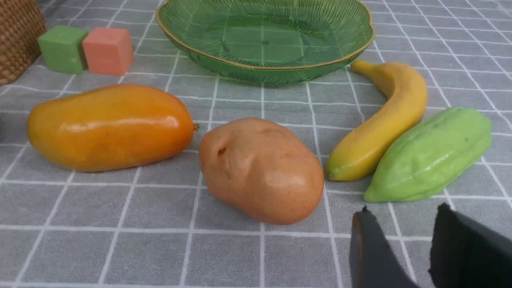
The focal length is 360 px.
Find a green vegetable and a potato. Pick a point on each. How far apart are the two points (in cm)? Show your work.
Green vegetable: pixel (430, 153), depth ≈ 25.9 cm
Potato: pixel (260, 170), depth ≈ 21.9 cm
Gap in the image plane ≈ 12.1 cm
Depth gap = 25.9 − 21.9 = 4.0 cm
Total distance = √(gap in the image plane² + depth gap²) = √(12.1² + 4.0²) = 12.7 cm
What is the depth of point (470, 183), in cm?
29.6
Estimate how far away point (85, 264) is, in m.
0.227
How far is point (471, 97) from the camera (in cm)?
38.7
